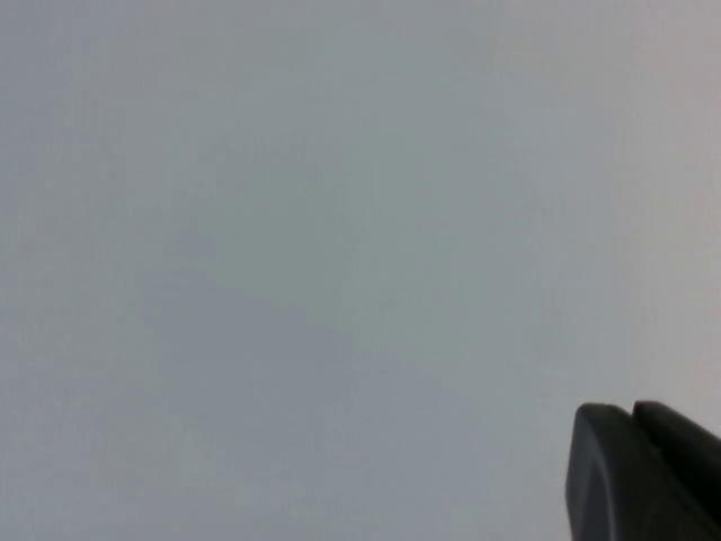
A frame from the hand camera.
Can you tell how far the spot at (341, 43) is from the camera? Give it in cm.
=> 35.5 cm
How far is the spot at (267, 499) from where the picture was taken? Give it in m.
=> 0.390 m
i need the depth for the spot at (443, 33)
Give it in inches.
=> 14.0 in
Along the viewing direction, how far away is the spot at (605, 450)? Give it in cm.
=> 9.3 cm
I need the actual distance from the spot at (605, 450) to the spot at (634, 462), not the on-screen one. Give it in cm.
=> 0.5 cm
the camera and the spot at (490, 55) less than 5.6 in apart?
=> no
